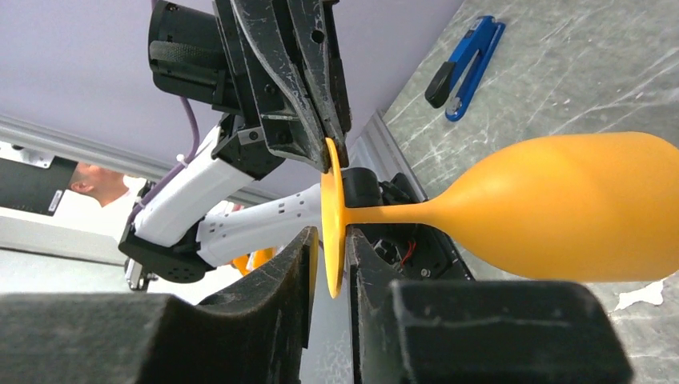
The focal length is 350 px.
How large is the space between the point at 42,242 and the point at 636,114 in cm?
366.5

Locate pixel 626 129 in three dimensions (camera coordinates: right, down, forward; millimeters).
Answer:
(265, -58, 324)

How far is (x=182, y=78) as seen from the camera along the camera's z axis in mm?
280

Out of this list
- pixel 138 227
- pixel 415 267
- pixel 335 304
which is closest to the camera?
pixel 138 227

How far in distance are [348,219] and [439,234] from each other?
35.2cm

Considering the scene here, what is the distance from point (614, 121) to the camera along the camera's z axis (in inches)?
13.19

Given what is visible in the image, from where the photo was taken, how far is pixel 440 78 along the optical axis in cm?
49.2

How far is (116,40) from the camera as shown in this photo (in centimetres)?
56.0

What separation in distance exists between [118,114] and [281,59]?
23.66 inches

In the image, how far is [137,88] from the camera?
2.016 ft

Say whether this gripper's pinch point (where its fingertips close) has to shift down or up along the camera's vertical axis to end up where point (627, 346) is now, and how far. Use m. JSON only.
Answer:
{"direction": "down", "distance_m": 0.107}

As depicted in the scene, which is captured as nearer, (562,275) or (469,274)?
(562,275)

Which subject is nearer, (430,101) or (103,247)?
(430,101)

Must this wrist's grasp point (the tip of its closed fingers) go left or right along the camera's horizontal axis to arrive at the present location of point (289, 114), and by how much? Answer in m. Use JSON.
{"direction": "left", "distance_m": 0.028}

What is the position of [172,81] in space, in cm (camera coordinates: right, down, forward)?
(-14.2, -8.9, 28.2)

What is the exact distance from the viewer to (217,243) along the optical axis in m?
0.467

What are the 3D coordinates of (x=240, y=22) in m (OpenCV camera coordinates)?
(-0.058, -0.093, 0.191)

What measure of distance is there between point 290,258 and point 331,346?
1.903 ft

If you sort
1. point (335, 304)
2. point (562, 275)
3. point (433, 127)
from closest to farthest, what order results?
point (562, 275) → point (433, 127) → point (335, 304)

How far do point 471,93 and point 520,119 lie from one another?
10.1cm

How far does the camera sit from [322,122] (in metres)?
0.170

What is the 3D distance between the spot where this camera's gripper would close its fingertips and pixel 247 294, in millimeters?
75

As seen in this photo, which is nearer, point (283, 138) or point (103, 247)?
point (283, 138)

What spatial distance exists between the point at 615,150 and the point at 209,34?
272 millimetres

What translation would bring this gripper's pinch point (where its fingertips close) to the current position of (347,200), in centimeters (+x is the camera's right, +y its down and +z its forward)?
(0.8, -0.6, 30.0)

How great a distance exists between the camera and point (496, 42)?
49.5 cm

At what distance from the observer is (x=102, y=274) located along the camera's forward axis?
2902 millimetres
